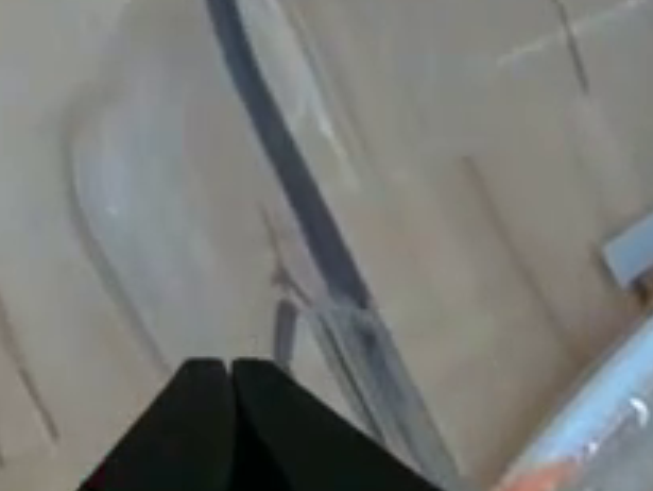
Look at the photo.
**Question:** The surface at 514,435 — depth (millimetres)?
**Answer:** 217 mm

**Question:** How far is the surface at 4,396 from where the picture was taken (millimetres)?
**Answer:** 172 mm

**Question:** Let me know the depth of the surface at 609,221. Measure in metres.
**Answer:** 0.230 m

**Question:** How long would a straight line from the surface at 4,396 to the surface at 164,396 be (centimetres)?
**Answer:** 8.9 cm

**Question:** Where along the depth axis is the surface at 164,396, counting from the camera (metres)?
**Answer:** 0.094 m

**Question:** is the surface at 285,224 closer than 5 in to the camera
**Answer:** no

